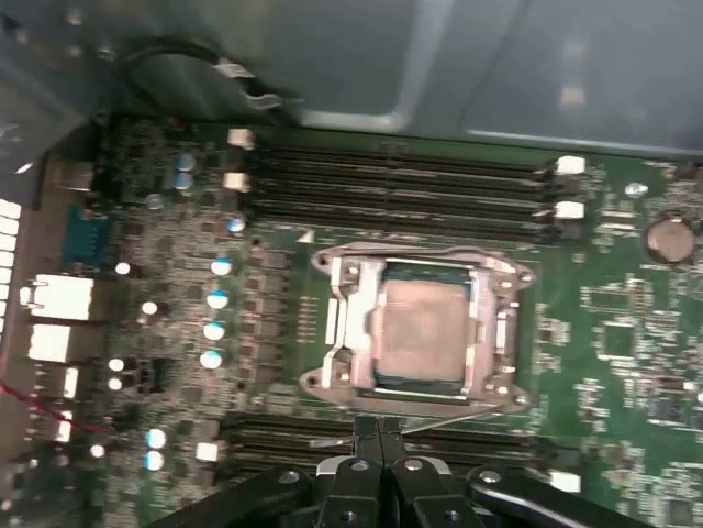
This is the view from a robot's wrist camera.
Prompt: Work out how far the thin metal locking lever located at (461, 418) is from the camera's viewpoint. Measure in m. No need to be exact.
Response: 0.19 m

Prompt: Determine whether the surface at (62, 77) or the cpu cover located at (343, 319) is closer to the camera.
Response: the surface at (62, 77)

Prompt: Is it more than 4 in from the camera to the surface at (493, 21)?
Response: yep

